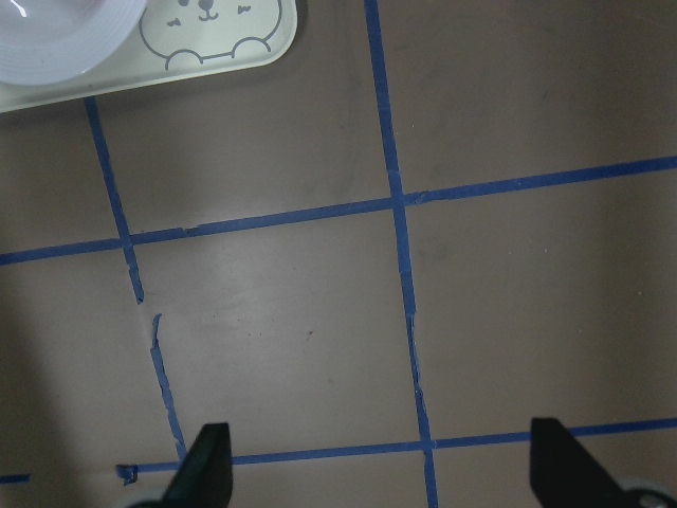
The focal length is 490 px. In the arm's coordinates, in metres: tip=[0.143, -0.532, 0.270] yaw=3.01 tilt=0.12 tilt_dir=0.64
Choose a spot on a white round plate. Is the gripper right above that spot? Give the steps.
White round plate: at (53, 39)
Where the gripper would land: (381, 258)
Gap right in the picture: about -0.261 m
Gap up in the picture: about 0.185 m
Picture right, in the arm's axes = (cos(yaw), sin(yaw)) = (cos(3.01), sin(3.01)) = (-0.991, 0.131)
Picture up, in the arm's axes = (-sin(yaw), cos(yaw)) = (-0.131, -0.991)
Move = gap right * picture right + gap up * picture up = -0.261 * (-0.991, 0.131) + 0.185 * (-0.131, -0.991) = (0.234, -0.218) m
Goal = tip + move = (0.143, -0.532) + (0.234, -0.218) = (0.377, -0.750) m
Length of the move = sqrt(0.234^2 + (-0.218)^2) = 0.320 m
Lined up (within 0.02 m)? 0.320 >= 0.02, so no
